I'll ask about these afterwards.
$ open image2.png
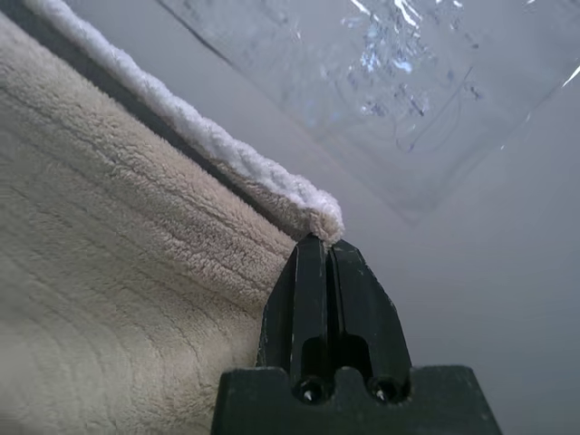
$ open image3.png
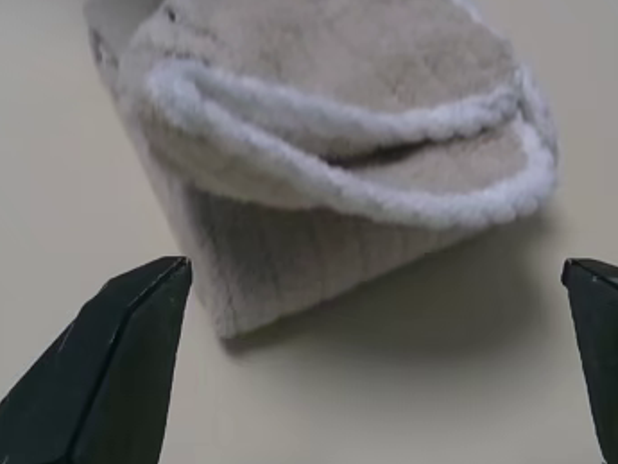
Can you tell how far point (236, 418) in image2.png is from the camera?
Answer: 5.8 centimeters.
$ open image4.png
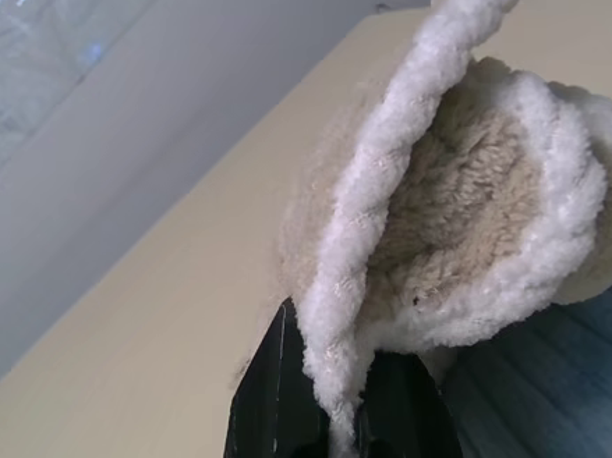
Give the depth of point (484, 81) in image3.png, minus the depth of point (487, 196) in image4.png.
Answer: 10.1 centimeters.
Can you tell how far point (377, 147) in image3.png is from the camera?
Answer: 18.7 centimeters.
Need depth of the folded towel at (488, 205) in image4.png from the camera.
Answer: 10.2 centimeters.
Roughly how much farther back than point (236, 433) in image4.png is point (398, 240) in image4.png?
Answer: 2.1 centimeters.
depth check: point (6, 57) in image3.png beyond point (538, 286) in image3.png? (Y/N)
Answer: Y.
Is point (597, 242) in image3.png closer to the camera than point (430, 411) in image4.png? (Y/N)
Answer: N.
